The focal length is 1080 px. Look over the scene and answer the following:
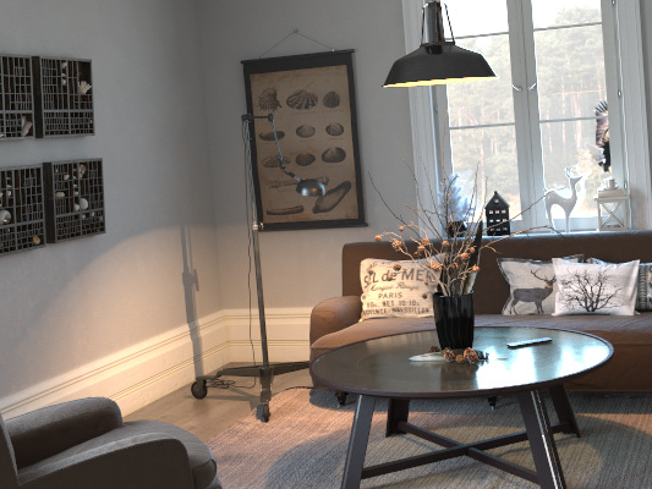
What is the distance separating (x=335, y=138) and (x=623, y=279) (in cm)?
219

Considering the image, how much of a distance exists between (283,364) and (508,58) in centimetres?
230

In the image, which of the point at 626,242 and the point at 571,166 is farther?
the point at 571,166

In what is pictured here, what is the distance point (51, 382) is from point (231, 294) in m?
1.98

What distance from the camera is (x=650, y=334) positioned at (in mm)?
5180

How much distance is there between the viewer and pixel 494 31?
6.58 m

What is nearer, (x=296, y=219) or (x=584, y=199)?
(x=584, y=199)

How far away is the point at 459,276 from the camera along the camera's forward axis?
461 centimetres

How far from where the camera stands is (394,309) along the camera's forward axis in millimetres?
6067

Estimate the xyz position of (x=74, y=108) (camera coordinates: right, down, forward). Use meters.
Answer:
(-1.33, -0.72, 5.74)

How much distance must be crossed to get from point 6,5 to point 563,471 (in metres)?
3.42

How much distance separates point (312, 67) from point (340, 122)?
0.40m

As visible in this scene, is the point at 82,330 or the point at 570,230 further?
the point at 570,230

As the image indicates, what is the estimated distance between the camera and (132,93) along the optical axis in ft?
21.1

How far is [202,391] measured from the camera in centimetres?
639

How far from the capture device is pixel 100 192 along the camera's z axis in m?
5.97

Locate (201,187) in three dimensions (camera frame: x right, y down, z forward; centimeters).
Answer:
(-82, -38, 719)

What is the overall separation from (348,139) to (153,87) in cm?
126

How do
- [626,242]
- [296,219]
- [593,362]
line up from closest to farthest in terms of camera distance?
[593,362] < [626,242] < [296,219]

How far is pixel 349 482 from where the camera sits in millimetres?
4428

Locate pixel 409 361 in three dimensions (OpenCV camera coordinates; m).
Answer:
(0.36, 0.50, 4.65)

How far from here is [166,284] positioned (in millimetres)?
6731

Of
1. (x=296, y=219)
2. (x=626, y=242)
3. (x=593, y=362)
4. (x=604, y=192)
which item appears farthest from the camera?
(x=296, y=219)
